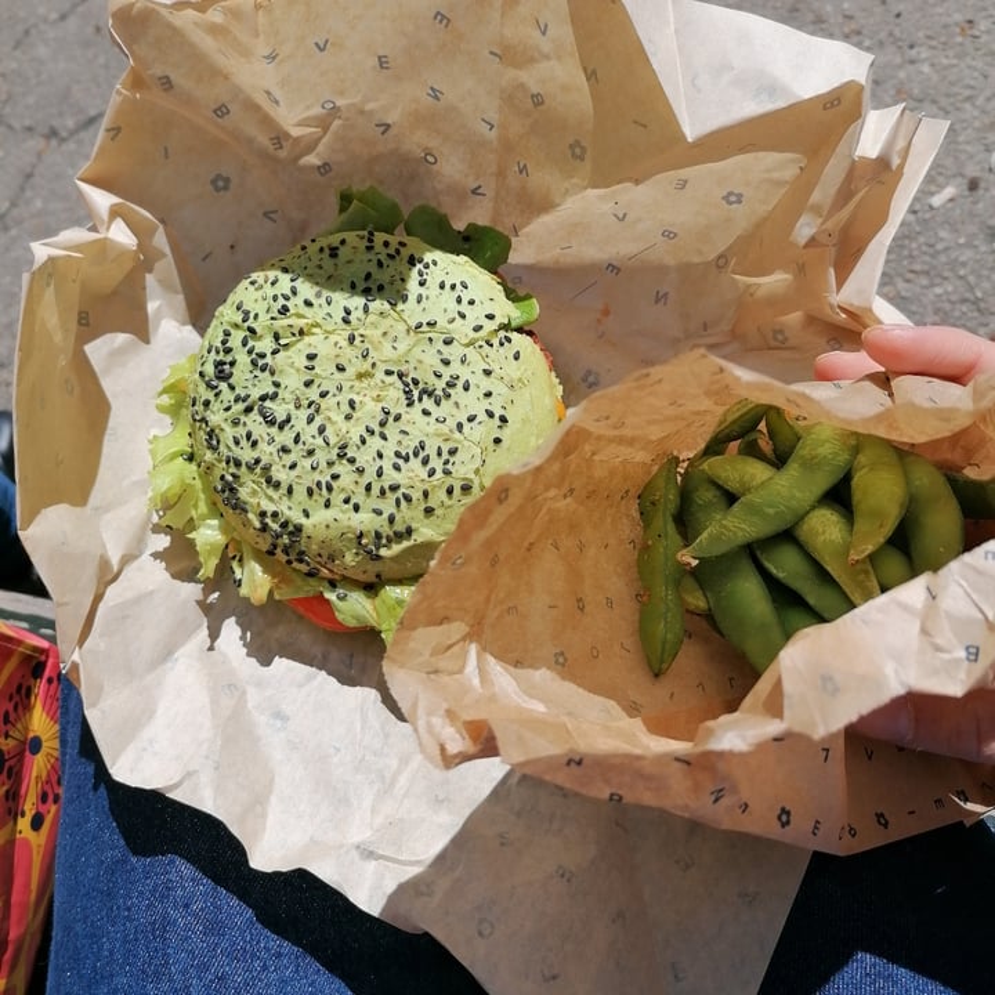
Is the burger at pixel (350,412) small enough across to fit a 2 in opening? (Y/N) N
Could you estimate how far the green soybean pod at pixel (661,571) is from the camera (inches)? It's 15.7 in away.
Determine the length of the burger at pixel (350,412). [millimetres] I'd guess 132 mm.
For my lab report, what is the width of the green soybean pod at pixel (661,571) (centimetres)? About 1.2 cm.
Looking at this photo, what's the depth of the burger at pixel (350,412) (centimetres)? Estimated at 41.7 cm.
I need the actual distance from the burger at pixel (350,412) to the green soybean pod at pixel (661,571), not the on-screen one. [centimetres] roughly 9.9 cm
